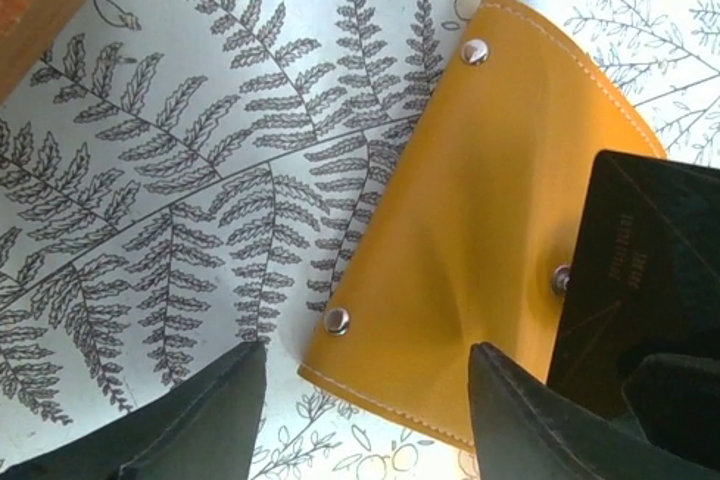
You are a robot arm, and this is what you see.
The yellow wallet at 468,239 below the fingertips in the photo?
no
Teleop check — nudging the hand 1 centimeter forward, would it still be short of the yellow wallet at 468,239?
yes
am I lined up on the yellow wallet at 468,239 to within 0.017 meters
no
